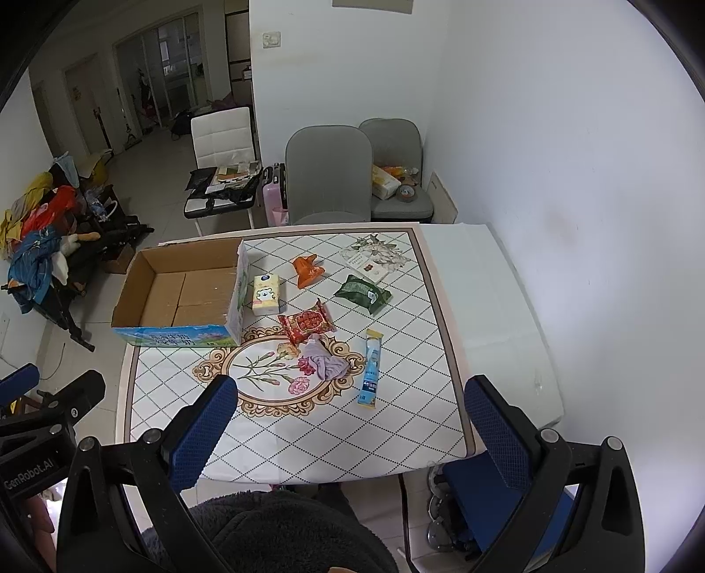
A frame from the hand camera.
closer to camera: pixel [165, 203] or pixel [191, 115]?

pixel [165, 203]

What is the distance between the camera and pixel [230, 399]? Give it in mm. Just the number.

107

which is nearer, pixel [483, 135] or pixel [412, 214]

pixel [483, 135]

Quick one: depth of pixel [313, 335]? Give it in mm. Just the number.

596

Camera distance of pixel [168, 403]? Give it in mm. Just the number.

490

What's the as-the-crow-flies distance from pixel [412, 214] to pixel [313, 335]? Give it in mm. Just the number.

1000

